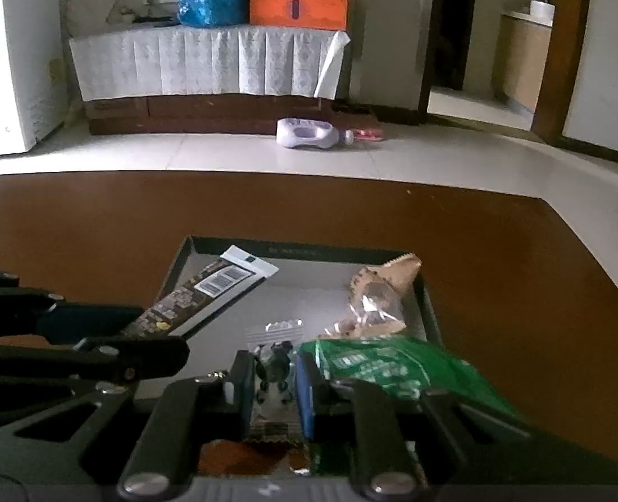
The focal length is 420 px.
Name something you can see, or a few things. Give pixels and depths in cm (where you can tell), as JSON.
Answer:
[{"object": "green bag", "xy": [378, 365]}, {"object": "brown table", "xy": [35, 213], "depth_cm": 37.8}, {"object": "small clear packet", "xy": [275, 362]}]

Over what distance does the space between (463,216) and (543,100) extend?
2.379m

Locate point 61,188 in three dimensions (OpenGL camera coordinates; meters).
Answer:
(-0.287, 0.075, -0.423)

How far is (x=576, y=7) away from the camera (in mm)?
1708

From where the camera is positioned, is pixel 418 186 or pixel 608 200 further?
pixel 608 200

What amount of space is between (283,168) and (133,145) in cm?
67.7

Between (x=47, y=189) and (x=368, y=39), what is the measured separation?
1.855 metres

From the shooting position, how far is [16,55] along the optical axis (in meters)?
1.294

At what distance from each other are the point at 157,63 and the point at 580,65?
7.687 feet

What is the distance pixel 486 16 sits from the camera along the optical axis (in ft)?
8.995

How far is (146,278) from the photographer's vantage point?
31.6 cm

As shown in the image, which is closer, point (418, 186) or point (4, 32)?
point (418, 186)

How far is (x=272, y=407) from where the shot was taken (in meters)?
0.113

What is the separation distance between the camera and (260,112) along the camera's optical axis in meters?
1.717

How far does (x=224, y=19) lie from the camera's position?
1.466 m

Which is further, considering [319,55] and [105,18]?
[105,18]

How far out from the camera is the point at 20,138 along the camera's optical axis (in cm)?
148.0

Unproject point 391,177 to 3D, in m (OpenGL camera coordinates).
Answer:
(0.315, 0.276, -1.543)
